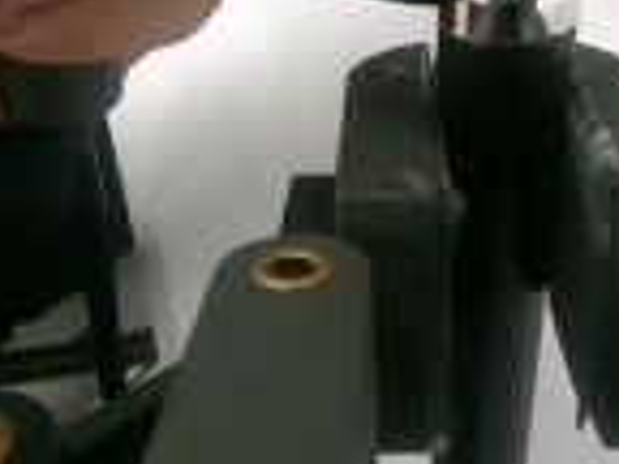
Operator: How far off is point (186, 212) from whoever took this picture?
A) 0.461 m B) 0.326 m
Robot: B) 0.326 m
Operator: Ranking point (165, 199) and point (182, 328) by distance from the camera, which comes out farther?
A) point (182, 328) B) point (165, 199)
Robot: B) point (165, 199)
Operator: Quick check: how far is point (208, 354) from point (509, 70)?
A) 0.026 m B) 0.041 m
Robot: B) 0.041 m
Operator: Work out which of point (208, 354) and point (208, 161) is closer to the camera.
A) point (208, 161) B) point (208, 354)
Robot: B) point (208, 354)
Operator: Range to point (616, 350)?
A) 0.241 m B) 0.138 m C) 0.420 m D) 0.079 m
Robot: D) 0.079 m
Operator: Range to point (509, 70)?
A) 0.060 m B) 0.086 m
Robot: B) 0.086 m
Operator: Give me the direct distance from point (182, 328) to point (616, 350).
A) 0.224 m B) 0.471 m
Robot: A) 0.224 m
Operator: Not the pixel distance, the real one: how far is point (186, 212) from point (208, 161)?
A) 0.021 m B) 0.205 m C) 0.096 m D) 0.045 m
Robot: A) 0.021 m
